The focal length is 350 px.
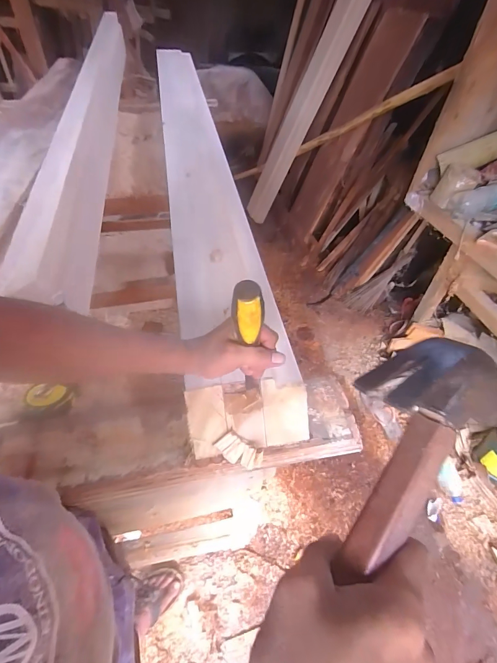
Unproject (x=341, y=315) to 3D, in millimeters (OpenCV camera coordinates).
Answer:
(514, -87, 1901)

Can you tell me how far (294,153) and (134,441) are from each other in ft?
7.358

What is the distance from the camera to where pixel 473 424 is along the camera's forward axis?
139.5cm

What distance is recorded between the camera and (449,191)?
1114mm

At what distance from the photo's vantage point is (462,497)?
1.252m

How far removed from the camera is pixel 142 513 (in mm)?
562

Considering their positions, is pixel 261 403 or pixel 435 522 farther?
pixel 435 522

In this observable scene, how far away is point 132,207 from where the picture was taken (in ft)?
3.461

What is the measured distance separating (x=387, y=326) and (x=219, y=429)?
1530 mm

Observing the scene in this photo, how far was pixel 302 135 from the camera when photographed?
2258mm

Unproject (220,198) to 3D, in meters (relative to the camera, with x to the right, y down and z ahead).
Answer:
(-0.068, -0.327, 0.849)

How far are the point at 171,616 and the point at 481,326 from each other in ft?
4.962

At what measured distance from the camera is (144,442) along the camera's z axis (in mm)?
499

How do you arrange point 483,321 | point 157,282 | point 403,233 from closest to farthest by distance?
point 157,282
point 483,321
point 403,233

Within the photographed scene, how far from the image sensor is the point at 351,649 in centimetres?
15.4

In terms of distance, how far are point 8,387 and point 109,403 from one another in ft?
0.578

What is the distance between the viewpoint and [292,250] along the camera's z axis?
7.041 ft

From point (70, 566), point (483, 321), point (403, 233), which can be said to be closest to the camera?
point (70, 566)

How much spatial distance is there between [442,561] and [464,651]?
21.8 cm

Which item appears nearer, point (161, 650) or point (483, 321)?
point (161, 650)

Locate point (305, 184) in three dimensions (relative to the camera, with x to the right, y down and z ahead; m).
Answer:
(0.349, -0.897, 2.103)

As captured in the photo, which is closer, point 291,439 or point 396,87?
point 291,439

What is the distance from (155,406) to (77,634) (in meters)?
0.299
